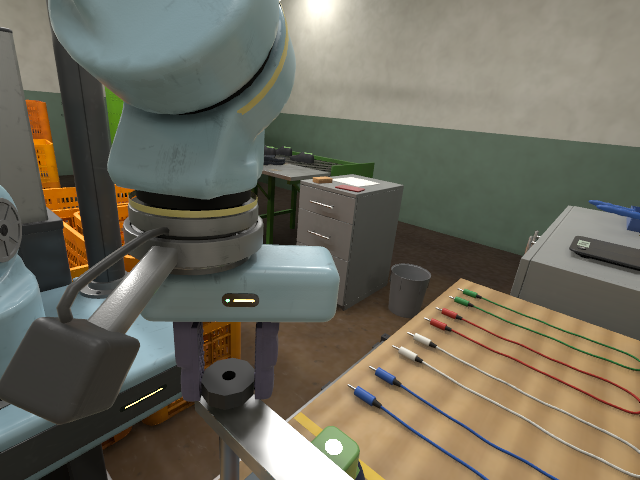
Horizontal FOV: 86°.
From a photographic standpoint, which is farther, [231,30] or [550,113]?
[550,113]

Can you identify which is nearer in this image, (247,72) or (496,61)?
(247,72)

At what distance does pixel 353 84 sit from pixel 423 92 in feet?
3.046

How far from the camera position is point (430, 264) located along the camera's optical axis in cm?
295.7

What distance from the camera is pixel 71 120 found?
1.584 feet

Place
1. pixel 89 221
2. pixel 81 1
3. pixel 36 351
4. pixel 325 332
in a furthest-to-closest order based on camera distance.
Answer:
pixel 325 332 > pixel 89 221 > pixel 81 1 > pixel 36 351

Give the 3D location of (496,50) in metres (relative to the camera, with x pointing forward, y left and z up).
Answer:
(3.153, -1.619, 1.739)

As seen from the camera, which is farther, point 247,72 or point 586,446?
point 586,446

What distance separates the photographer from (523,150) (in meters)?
3.176

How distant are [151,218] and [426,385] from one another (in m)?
0.430

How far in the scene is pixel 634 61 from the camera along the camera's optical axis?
2594 mm

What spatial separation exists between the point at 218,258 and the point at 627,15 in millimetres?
3760

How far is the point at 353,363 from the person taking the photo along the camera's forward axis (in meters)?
1.684

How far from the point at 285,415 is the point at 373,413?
1089 mm

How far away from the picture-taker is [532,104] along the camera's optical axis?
306.2cm

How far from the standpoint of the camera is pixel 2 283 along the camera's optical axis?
373 millimetres

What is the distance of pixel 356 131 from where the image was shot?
4291mm

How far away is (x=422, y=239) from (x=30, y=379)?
3.666 m

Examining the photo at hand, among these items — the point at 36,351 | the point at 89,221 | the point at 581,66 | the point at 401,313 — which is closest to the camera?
the point at 36,351

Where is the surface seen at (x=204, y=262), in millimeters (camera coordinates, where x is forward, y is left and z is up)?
(158, 53, -10)

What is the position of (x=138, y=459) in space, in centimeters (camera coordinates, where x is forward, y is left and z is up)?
(114.6, 60.5, -73.2)

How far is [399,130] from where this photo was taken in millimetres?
3920

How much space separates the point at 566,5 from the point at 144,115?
381.6cm
